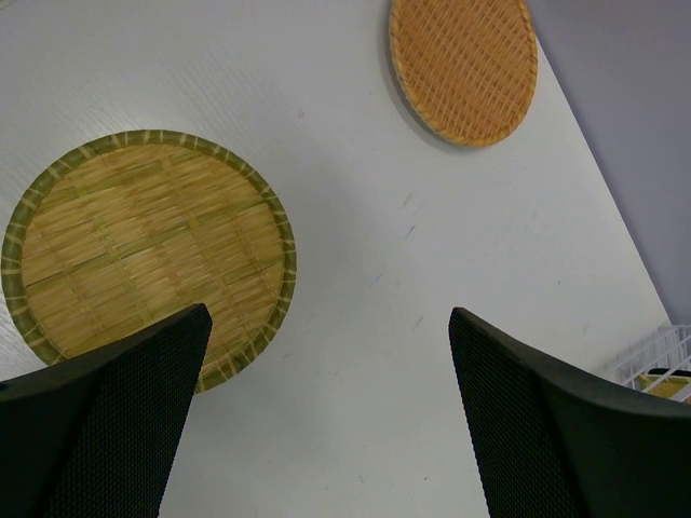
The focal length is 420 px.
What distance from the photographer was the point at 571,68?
46.2 centimetres

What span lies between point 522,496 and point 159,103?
0.991 ft

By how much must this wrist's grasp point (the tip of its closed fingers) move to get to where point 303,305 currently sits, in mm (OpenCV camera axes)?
(-27, 18, 197)

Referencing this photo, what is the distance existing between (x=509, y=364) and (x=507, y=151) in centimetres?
39.6

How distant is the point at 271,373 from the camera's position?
337 millimetres

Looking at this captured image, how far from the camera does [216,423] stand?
1.046 feet

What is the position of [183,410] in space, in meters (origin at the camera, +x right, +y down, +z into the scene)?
(-0.048, 0.045, 0.126)

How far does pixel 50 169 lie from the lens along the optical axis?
0.797 ft

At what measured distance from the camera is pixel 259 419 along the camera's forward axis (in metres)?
0.335

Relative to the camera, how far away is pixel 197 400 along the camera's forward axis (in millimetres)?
311

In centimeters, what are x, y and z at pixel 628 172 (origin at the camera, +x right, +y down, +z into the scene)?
(34.7, -10.9, 50.9)

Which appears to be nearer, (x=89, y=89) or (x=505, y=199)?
(x=89, y=89)

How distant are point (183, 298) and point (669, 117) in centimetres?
50.3

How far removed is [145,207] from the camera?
277 mm

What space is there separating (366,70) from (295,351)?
24.3 cm

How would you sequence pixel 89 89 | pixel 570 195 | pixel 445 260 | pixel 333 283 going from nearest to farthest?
pixel 89 89
pixel 333 283
pixel 445 260
pixel 570 195

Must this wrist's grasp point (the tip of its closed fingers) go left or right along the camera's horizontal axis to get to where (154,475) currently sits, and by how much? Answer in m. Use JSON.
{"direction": "left", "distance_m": 0.043}

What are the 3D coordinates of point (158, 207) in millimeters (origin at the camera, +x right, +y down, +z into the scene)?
(-124, -36, 281)

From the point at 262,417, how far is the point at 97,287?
157mm

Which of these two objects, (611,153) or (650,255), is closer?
(611,153)

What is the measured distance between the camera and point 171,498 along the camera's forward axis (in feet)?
1.009

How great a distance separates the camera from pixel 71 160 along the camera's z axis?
0.247 m

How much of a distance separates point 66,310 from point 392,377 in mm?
265

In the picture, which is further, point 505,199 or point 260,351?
point 505,199

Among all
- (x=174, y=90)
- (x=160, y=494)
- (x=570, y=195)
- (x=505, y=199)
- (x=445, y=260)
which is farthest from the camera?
(x=570, y=195)

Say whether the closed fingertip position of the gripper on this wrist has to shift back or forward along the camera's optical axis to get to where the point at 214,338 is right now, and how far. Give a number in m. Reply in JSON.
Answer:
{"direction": "forward", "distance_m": 0.153}

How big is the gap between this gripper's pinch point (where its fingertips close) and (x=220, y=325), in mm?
178
